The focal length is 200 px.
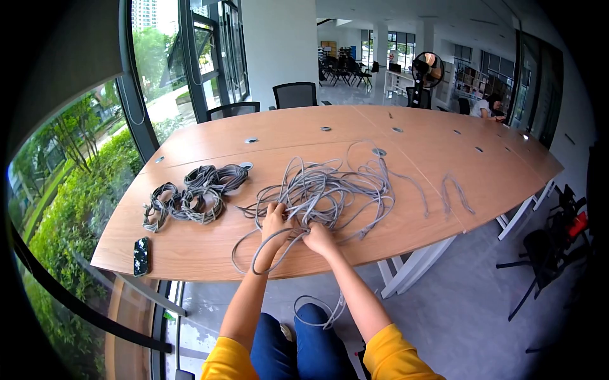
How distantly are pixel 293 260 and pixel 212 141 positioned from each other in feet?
2.81

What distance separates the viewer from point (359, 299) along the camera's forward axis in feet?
1.00

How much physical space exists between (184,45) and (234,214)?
2.23 metres

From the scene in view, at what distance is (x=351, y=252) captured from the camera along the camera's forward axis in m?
0.46

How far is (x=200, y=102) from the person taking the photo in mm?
1908

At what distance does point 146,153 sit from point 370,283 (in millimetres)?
1704

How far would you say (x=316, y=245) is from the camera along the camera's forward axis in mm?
395

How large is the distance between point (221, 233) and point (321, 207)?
1.000 ft

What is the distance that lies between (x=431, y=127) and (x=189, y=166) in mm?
1571

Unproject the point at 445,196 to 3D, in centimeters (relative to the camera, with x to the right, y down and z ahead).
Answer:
(51.6, 2.4, 58.5)

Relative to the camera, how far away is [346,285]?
0.33 meters

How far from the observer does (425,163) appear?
0.76 m

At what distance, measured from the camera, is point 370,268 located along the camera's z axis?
3.608ft

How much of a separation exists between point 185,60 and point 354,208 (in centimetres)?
254.8

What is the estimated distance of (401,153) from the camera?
2.717 ft

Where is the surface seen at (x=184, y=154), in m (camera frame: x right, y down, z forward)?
(-0.667, -0.201, 0.919)

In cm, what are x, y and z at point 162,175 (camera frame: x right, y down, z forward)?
(-73.7, -7.6, 81.4)

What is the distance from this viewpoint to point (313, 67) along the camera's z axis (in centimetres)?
192.1
